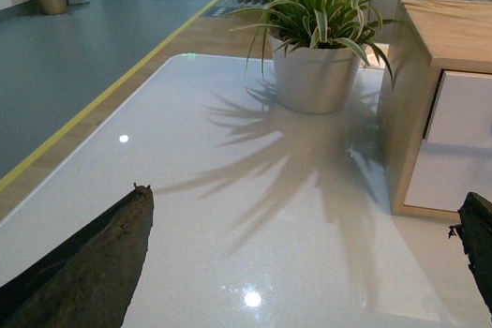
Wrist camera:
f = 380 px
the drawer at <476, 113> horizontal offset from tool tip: 19 centimeters right
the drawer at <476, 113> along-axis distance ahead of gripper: 24 centimeters
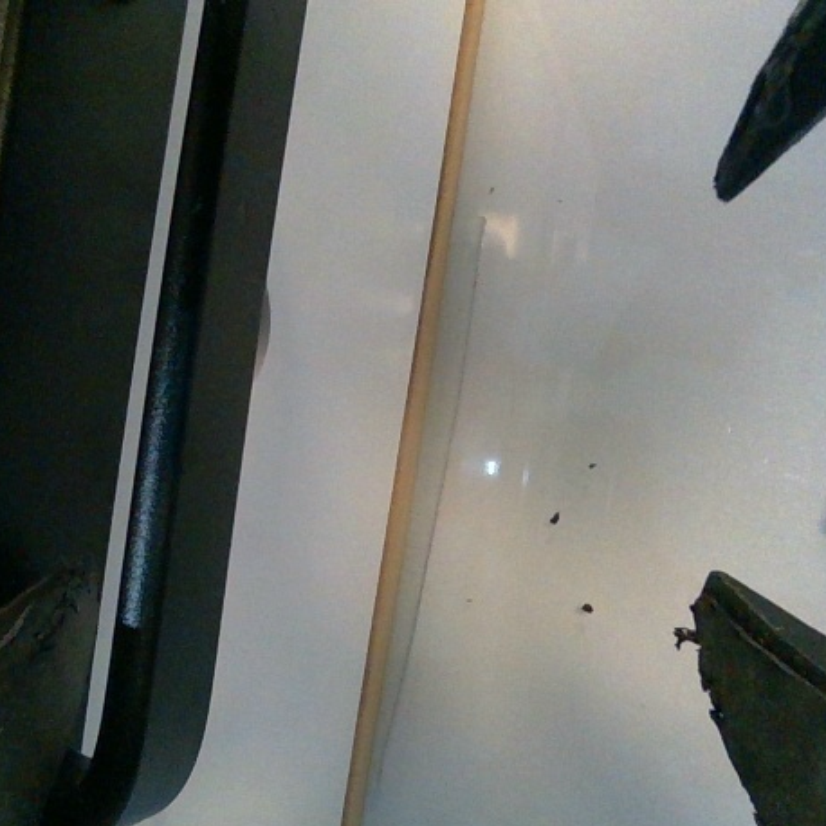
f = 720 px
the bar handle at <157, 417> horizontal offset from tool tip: 3 centimeters left
